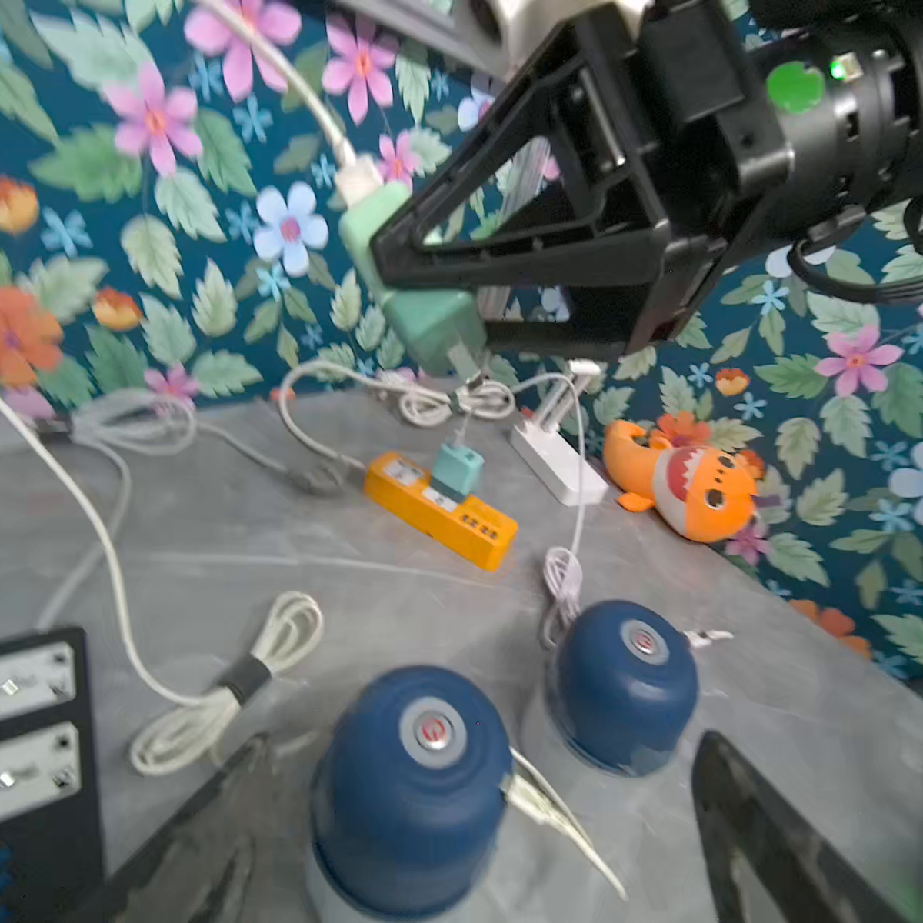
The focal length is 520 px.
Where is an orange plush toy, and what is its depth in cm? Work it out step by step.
Location: (696, 482)
Endpoints: (604, 463), (753, 509)
Span in pixels = sqrt((753 - 604)**2 + (509 - 463)**2) = 156 px
True span ~ 19.1 cm
Depth = focal length * true span / span in pixels = 520 * 19.1 / 156 = 63.7 cm
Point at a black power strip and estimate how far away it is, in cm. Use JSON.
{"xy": [29, 834], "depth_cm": 21.9}
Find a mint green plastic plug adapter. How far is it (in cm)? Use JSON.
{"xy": [434, 318], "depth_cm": 15.1}
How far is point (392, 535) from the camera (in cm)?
48.8
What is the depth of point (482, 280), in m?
0.149
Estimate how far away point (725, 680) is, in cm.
47.9
